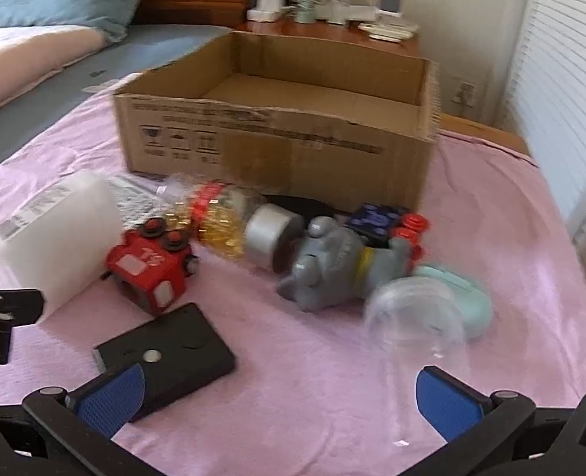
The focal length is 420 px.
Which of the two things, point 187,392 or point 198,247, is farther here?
point 198,247

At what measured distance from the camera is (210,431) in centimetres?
18.5

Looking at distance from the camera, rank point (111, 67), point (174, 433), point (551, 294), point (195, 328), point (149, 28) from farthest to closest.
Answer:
point (149, 28)
point (111, 67)
point (551, 294)
point (195, 328)
point (174, 433)

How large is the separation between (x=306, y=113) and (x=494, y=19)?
1.20m

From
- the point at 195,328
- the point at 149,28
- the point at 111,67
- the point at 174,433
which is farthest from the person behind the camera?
the point at 149,28

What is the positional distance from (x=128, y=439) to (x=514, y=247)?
0.30 metres

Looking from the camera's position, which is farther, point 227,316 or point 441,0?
point 441,0

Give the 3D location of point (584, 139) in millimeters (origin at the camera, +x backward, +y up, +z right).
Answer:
(-660, 201, 561)

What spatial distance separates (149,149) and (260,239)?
14.6cm

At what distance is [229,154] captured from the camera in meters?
0.31

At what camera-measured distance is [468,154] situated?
42.3 centimetres

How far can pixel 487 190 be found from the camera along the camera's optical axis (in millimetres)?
370

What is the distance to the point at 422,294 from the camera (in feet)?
0.66

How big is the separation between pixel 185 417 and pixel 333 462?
7.6 centimetres

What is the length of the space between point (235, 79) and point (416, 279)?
387mm

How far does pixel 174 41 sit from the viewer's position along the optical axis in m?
0.96

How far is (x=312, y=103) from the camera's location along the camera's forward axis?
45.6 cm

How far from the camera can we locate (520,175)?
1.311 feet

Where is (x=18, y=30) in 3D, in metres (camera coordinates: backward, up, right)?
(-0.829, 0.554, -0.699)

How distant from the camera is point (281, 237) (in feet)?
0.81

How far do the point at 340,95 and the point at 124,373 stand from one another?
0.44 meters

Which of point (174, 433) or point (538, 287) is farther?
point (538, 287)

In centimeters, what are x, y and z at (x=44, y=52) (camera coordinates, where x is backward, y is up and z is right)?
(-74.7, 41.9, -53.6)
